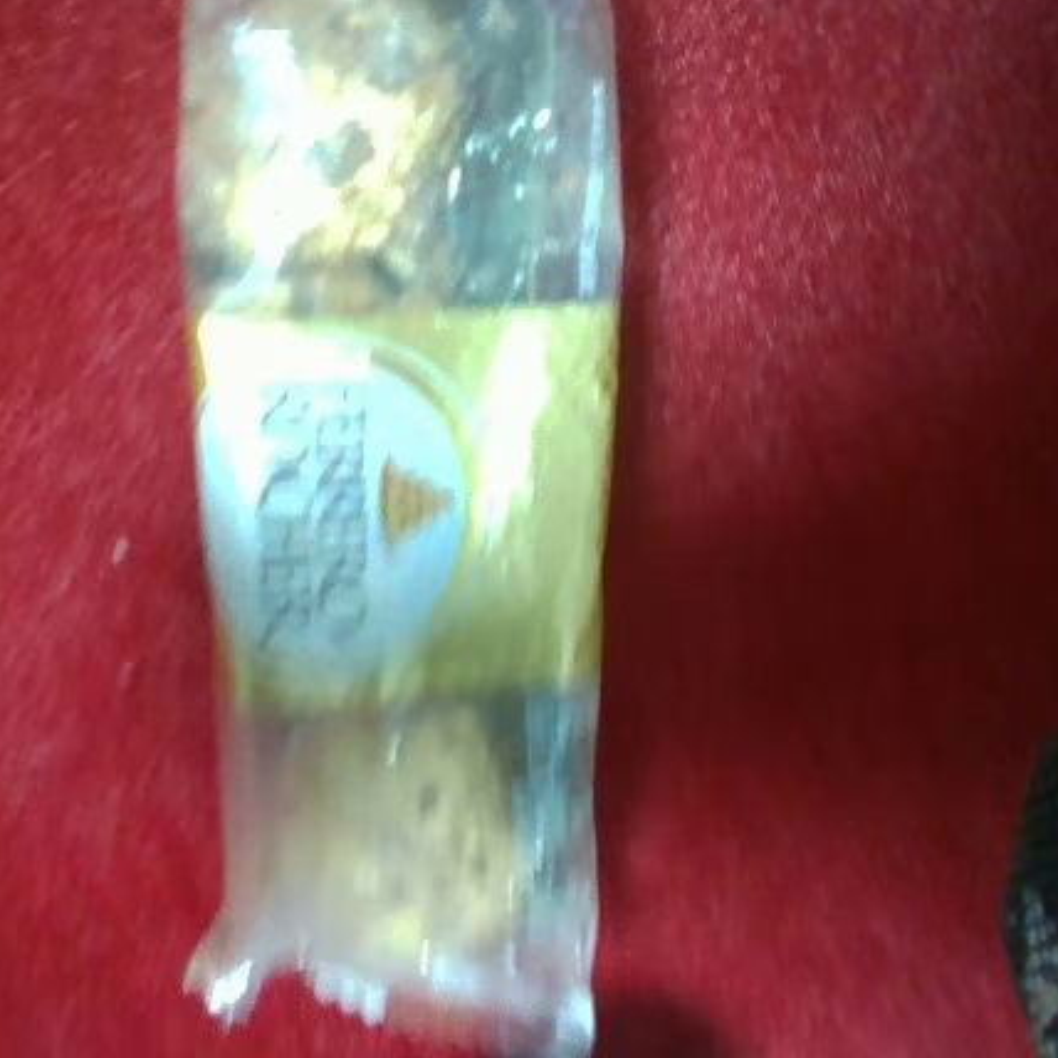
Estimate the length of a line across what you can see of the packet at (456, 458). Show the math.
Real size ≈ 4.5 cm
Edge pixels: (199, 450), (607, 464)
Size in pixels = √((607 - 199)² + (464 - 450)²) = 408 px
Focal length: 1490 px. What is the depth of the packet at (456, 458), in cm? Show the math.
Depth = focal length · real size / size in pixels = 1490 · 4.5 / 408 = 16.4 cm
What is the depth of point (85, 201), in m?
0.185
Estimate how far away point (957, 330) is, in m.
0.191
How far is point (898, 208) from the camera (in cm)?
18.8
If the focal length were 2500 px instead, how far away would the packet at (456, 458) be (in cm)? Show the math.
Depth = focal length · real size / size in pixels = 2500 · 4.5 / 408 = 27.6 cm
